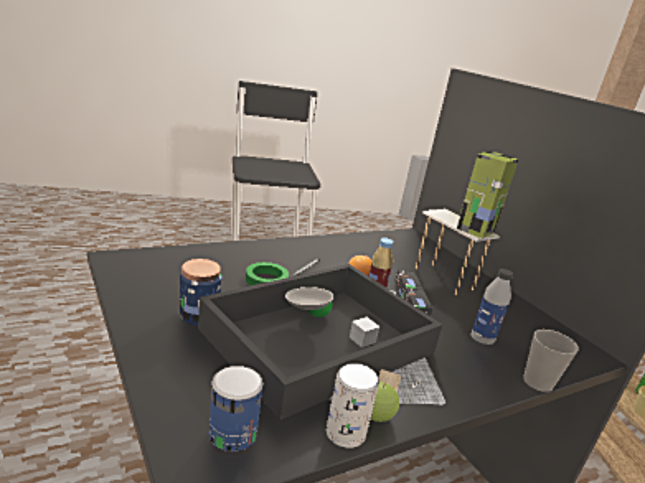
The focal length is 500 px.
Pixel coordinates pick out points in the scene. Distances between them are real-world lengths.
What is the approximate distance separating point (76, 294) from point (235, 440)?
1.707 metres

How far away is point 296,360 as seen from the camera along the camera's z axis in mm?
969

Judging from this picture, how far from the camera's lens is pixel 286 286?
111.5cm

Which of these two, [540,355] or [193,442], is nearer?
[193,442]

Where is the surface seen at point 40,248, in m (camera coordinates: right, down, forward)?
(-1.383, 0.042, 2.493)

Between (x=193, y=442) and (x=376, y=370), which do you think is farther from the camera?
(x=376, y=370)

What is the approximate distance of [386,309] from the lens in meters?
1.140

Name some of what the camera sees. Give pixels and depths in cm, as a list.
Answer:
- cup [546,360]: 96.3 cm
- box [413,290]: 124.1 cm
- jar [197,286]: 99.2 cm

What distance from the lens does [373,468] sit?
1508mm

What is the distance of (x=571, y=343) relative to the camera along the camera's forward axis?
0.995 meters

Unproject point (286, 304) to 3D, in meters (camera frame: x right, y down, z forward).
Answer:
(-0.082, 0.146, 1.138)

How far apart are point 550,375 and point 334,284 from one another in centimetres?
51.2

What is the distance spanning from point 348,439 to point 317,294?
0.390 metres

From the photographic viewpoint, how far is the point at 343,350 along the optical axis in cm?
102.3

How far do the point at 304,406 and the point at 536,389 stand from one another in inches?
19.39

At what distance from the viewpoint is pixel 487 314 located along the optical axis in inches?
43.66

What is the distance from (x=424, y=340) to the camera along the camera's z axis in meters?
1.015
